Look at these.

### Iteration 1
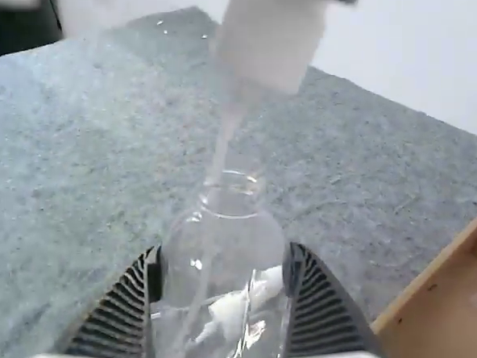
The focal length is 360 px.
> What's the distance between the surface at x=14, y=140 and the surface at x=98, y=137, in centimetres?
8.1

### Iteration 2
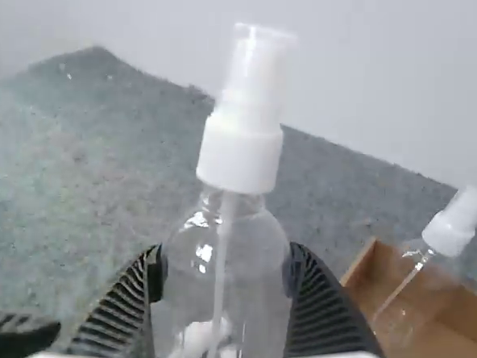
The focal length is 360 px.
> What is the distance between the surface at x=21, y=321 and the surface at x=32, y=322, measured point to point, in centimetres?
0.4
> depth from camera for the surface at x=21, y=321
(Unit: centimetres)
13.9
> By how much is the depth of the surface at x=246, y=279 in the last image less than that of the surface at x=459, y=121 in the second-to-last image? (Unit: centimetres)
38.3
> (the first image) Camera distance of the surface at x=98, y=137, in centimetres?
38.6

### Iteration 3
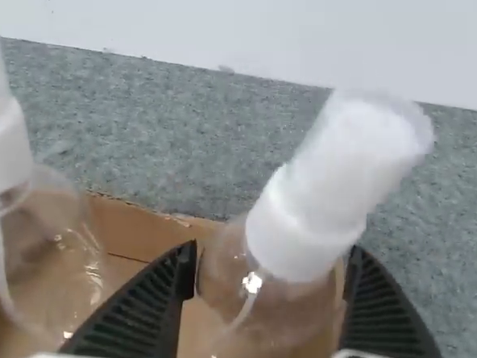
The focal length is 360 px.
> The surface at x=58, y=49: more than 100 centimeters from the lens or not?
no
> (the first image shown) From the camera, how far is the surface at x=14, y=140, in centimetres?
37.3
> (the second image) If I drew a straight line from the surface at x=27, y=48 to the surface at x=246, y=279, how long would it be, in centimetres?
95.3
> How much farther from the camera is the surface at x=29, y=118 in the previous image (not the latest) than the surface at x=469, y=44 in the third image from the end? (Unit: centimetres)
10.7
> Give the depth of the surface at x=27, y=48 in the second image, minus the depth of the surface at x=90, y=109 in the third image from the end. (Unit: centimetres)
43.7
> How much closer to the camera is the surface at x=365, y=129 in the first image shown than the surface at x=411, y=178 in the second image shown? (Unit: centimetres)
8.3
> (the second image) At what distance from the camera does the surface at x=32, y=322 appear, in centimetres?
14.2
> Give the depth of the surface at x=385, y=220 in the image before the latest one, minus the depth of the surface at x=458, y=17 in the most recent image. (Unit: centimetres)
14.0
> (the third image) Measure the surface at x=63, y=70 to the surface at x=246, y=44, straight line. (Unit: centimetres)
20.0
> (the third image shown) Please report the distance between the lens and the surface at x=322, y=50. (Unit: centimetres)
38.6
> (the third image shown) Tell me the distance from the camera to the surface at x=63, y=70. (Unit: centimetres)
39.8
